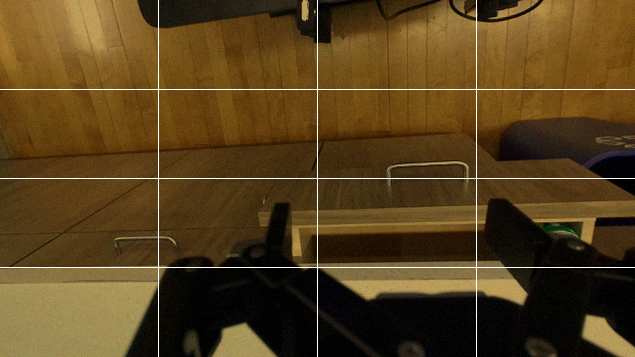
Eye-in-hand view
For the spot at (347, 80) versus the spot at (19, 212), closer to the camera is the spot at (19, 212).
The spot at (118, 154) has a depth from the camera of 1288 mm.
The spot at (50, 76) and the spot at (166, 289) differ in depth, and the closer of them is the spot at (166, 289).
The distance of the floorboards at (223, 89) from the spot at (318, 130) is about 346 mm.
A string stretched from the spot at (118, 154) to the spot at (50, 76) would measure 367 mm.
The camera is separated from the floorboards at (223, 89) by 1216 mm.
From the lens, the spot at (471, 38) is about 1075 mm away.
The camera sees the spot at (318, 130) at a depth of 1221 mm.
